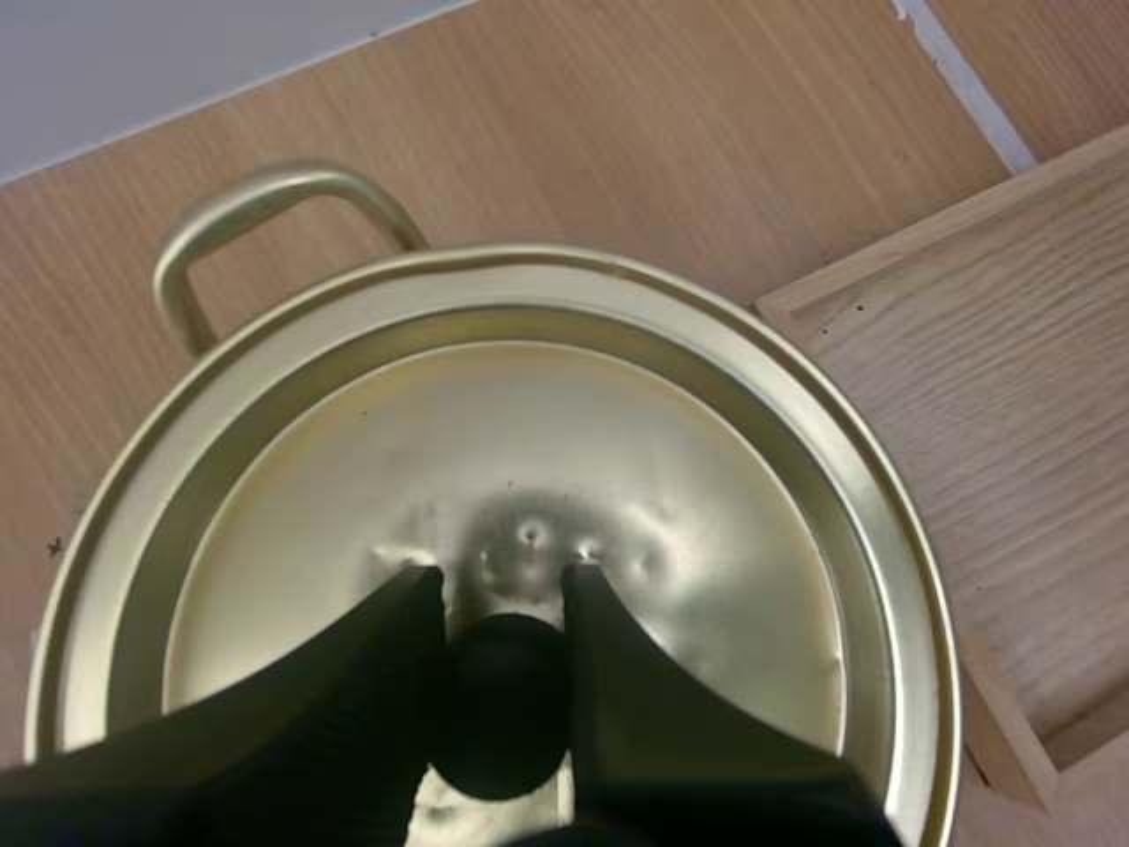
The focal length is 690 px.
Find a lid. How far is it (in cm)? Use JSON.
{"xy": [500, 415], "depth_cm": 14.2}
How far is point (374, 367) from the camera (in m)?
0.141
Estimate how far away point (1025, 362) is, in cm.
22.3
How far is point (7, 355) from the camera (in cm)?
20.7
